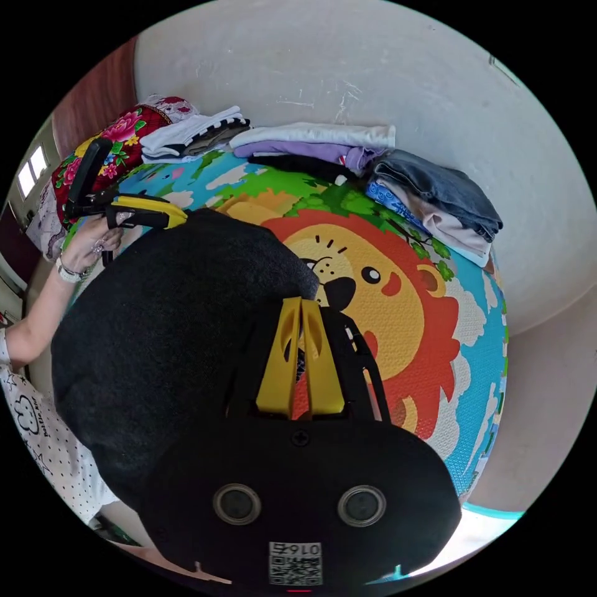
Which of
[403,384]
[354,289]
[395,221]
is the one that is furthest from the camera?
[395,221]

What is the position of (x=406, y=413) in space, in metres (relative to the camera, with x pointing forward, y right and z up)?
(0.160, 0.125, -0.130)

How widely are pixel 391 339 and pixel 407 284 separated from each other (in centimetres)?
9.8

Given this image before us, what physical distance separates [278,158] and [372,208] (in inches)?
10.19

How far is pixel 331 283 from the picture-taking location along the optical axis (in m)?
0.228

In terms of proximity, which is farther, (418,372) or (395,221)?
(395,221)

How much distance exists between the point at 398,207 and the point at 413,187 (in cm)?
6.3

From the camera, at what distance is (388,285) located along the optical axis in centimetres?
23.5

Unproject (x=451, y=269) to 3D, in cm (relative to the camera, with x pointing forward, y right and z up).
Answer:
(26.9, 30.2, 6.7)

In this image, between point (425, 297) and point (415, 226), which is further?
point (415, 226)

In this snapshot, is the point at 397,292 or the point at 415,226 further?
the point at 415,226

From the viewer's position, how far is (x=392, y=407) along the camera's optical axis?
0.163 meters

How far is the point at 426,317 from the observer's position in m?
0.216

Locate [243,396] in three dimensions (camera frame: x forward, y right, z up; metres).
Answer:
(0.061, -0.022, -0.036)

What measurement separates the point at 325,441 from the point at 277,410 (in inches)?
0.87

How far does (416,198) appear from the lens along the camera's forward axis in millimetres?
261

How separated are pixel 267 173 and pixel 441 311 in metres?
0.464

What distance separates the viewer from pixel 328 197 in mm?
321

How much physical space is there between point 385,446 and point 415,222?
411mm

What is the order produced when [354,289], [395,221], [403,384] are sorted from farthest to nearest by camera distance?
1. [395,221]
2. [354,289]
3. [403,384]

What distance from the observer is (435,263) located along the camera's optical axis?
27.0 centimetres

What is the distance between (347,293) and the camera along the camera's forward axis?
0.224m

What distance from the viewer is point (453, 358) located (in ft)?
0.623
